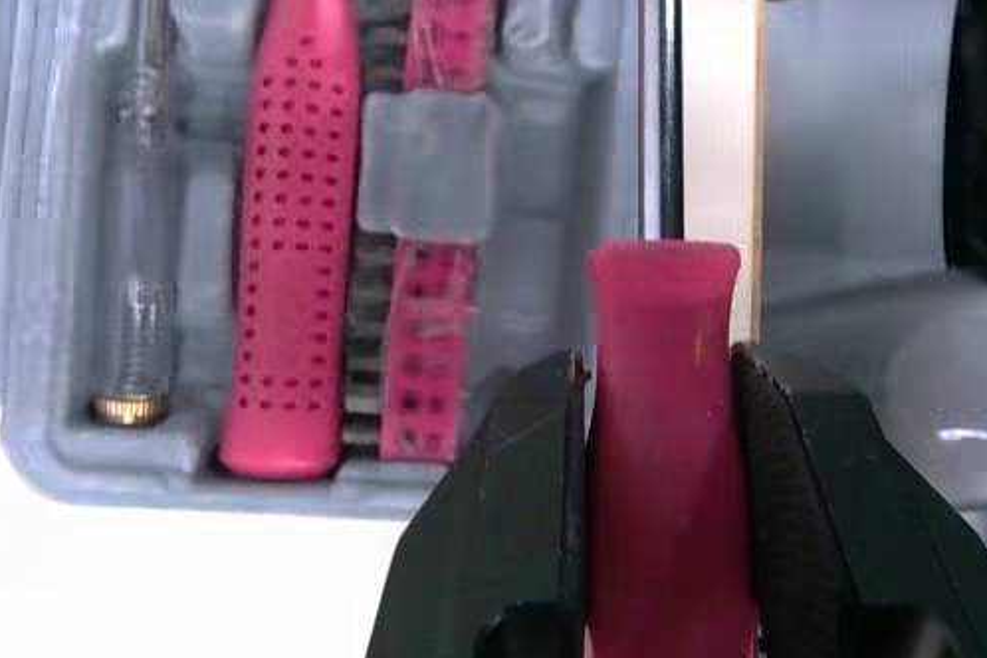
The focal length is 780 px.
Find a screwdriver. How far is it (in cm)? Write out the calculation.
Location: (278, 437)
Opposite edges: (247, 155), (356, 162)
Apparent span = √((356 − 247)² + (162 − 155)²) = 109 px
Real span ≈ 2.1 cm
Distance = focal length × real span / apparent span = 780 × 2.1 / 109 = 15.0 cm
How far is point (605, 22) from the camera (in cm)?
17.4
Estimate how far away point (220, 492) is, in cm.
14.7
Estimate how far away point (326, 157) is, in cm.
15.5
